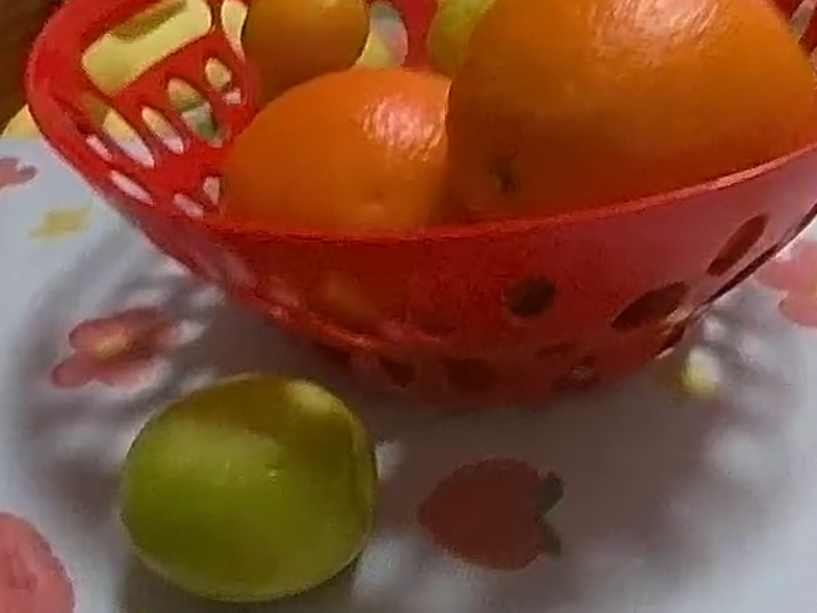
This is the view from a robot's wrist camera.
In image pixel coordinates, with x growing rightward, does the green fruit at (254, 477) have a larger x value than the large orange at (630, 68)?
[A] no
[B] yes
A

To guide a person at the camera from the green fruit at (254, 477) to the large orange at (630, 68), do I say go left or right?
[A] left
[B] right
B

